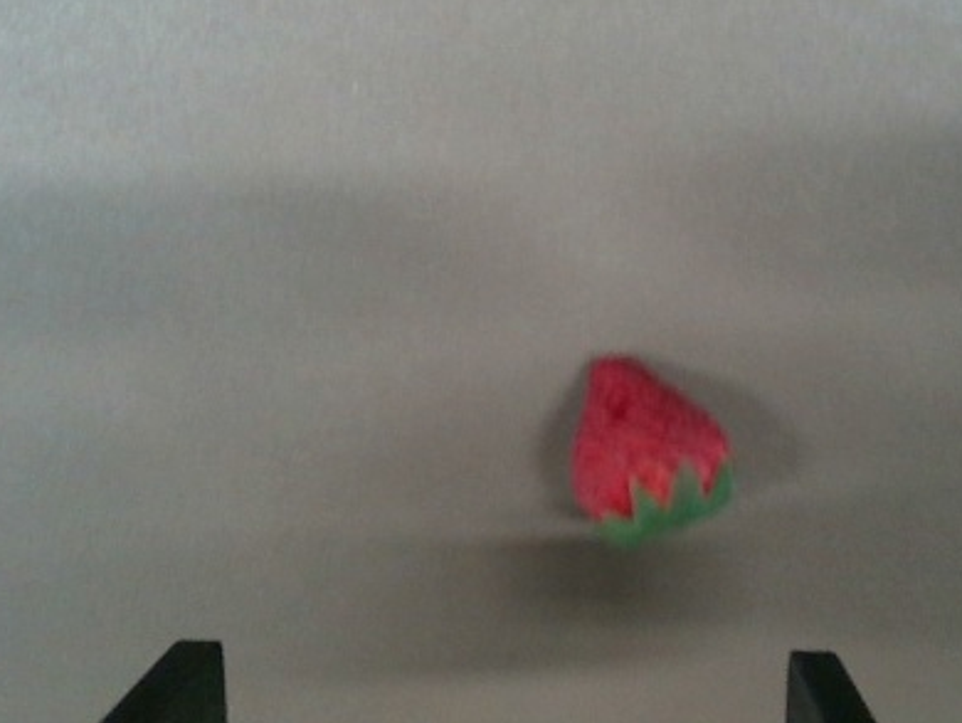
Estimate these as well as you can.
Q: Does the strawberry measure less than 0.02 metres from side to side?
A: No.
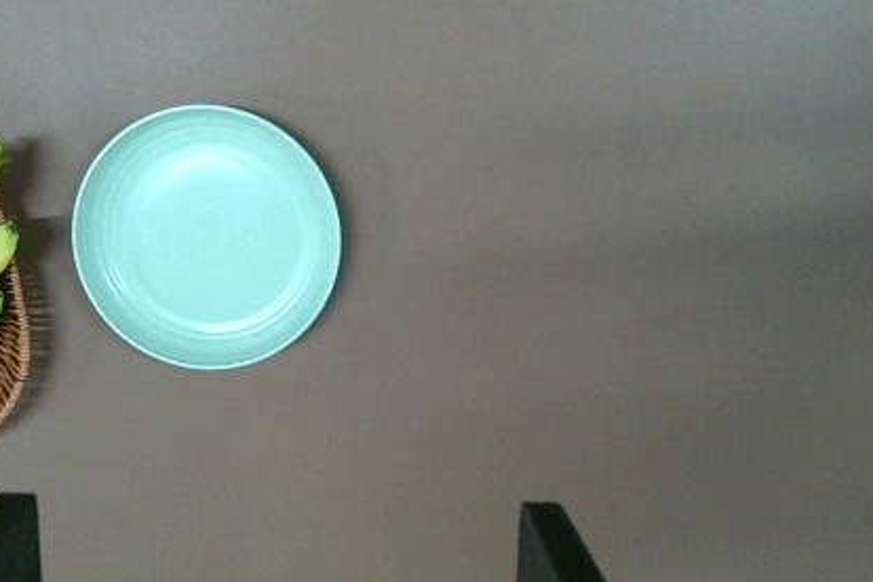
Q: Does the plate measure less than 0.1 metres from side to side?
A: No.
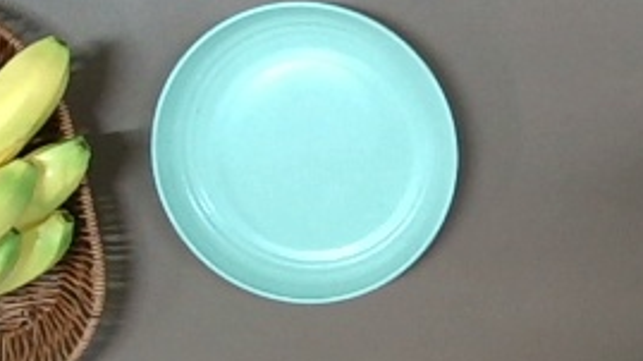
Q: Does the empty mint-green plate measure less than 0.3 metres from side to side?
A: Yes.
